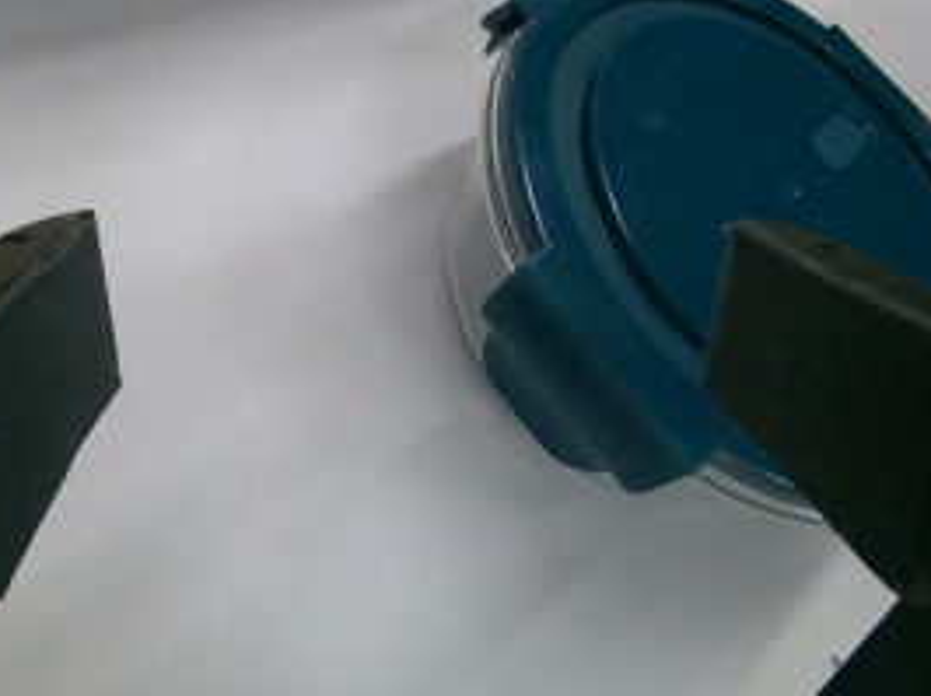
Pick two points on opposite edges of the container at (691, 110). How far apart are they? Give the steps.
Real size ≈ 14.2 cm
Edge pixels: (502, 393), (881, 71)
Size in the image = √((881 - 502)² + (393 - 71)²) = 497 px
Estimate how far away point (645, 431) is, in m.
0.142
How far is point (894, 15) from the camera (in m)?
0.380
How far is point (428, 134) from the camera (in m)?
0.243
